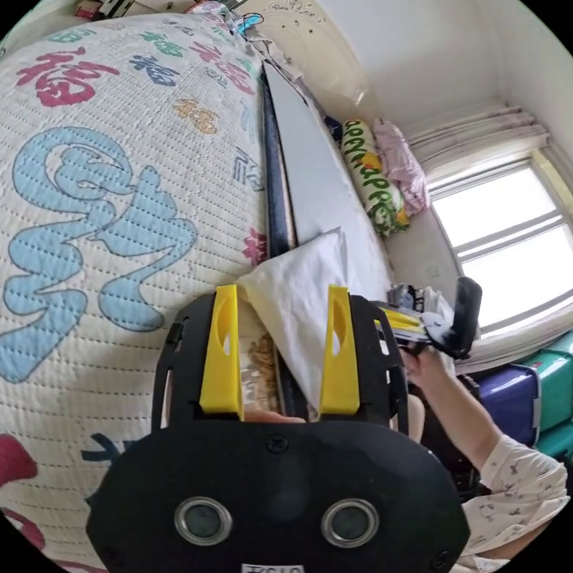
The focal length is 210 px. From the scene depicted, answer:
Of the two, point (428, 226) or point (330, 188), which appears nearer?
point (330, 188)

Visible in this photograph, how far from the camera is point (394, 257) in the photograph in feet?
9.111

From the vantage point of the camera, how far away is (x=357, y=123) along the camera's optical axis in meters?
2.389

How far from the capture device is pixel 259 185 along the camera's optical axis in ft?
1.507

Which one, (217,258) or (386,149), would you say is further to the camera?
(386,149)

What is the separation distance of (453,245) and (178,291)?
3.335m

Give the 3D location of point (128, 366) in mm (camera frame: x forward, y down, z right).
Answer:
(163, 81, -157)

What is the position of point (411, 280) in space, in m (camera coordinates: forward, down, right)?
(2.523, -0.074, 1.681)

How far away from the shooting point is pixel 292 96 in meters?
1.264

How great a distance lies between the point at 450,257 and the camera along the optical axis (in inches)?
89.60

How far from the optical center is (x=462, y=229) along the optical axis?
2479 millimetres

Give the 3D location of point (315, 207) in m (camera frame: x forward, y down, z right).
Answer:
(0.657, -0.260, 0.096)

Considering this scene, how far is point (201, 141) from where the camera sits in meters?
0.333

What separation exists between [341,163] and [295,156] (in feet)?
5.734

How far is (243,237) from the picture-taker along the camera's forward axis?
14.63 inches

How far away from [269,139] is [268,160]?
0.459ft

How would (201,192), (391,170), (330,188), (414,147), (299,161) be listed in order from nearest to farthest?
(201,192)
(299,161)
(330,188)
(391,170)
(414,147)

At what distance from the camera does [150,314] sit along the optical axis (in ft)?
0.659

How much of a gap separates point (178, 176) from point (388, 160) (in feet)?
8.818

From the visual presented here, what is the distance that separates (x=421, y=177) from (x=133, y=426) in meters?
3.069

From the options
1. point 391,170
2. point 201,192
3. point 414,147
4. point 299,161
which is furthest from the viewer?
point 414,147

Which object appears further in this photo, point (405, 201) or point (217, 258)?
point (405, 201)

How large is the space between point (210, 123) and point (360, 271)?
2.469 ft
